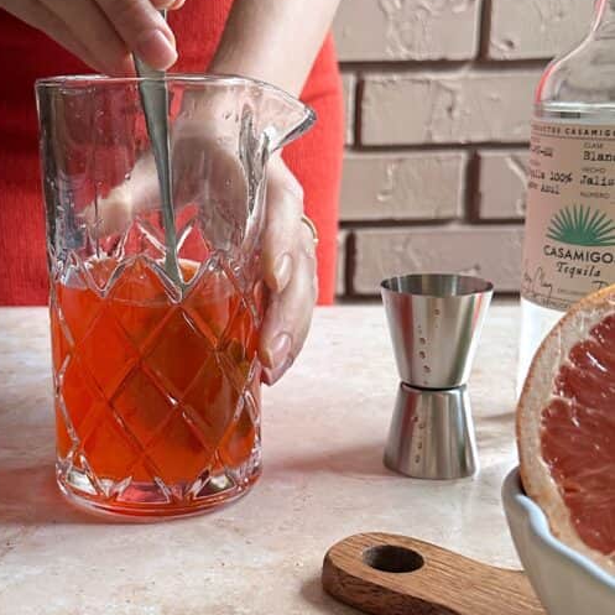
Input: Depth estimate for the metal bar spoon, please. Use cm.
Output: 50.6
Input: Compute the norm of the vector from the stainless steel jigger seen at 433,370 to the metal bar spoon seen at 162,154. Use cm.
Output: 13.1
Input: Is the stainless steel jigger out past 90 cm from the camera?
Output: No.
